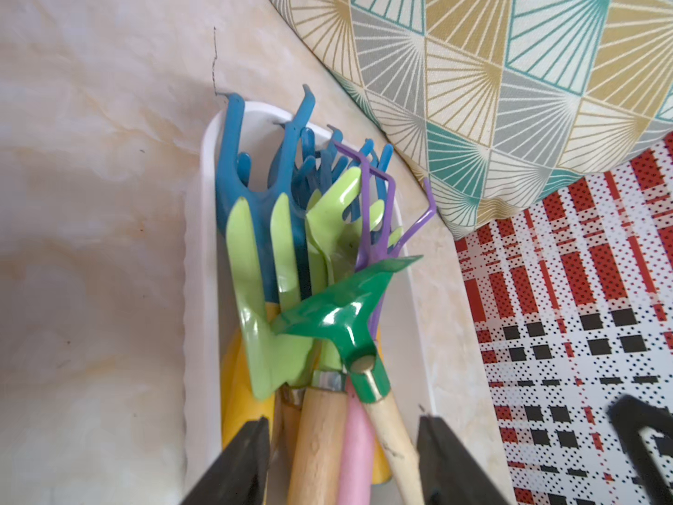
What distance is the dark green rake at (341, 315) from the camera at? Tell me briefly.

14.5 centimetres or so.

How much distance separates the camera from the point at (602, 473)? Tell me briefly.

I'd say 39.2 centimetres.

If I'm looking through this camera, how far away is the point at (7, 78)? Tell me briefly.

That's 16.6 centimetres.

